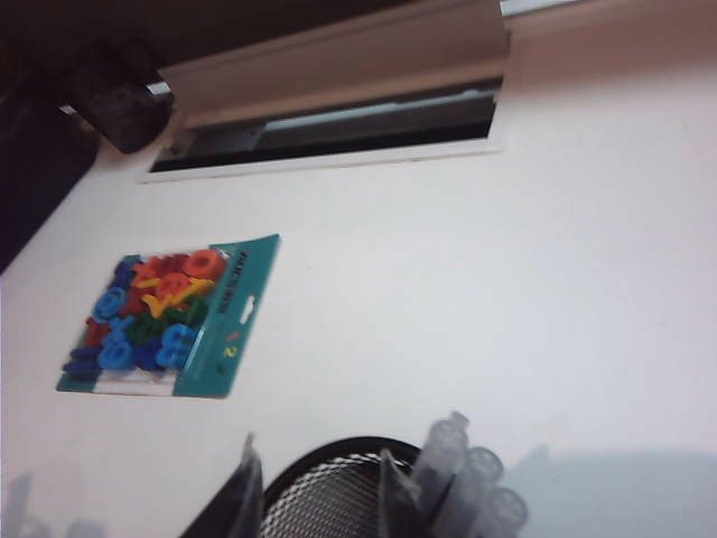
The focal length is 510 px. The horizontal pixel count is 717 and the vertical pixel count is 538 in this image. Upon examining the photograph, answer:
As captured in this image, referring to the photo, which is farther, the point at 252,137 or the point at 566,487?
the point at 252,137

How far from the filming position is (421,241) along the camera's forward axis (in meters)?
0.334

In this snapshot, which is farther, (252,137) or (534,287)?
(252,137)

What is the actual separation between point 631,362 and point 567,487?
6.5cm

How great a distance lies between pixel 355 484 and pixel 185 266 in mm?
279

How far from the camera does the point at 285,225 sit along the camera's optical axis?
40.3cm

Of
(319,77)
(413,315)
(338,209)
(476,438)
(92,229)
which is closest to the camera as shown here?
(476,438)

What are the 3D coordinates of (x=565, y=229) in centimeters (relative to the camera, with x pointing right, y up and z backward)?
(11.5, 2.2, -29.4)

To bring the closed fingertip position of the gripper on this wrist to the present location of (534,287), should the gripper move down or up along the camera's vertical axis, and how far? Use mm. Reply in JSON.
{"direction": "up", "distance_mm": 26}

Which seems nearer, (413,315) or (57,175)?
(413,315)

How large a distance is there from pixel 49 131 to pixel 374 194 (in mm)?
425

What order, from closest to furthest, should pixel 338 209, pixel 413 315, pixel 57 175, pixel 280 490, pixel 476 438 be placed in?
pixel 280 490 < pixel 476 438 < pixel 413 315 < pixel 338 209 < pixel 57 175

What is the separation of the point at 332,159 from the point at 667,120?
0.788 feet

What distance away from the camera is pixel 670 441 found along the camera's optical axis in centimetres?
21.6

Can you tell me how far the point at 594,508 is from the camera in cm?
21.4

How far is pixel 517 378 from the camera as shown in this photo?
0.258 m

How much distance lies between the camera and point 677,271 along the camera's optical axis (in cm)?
25.4

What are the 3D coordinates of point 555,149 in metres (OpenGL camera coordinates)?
(0.123, 0.076, -0.330)

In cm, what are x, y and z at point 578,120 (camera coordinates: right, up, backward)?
(14.0, 9.6, -33.6)

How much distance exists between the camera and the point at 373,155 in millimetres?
406

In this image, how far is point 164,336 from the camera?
0.368 metres

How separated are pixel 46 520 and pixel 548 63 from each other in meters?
0.472

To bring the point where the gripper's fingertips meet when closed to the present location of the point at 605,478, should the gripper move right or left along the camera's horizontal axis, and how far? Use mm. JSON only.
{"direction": "right", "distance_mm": 111}

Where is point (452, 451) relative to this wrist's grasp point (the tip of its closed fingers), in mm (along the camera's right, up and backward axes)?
(30, -8, -30)

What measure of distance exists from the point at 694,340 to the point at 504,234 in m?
0.113

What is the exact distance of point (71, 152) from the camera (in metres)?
0.599

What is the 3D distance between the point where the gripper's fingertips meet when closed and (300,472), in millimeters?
84
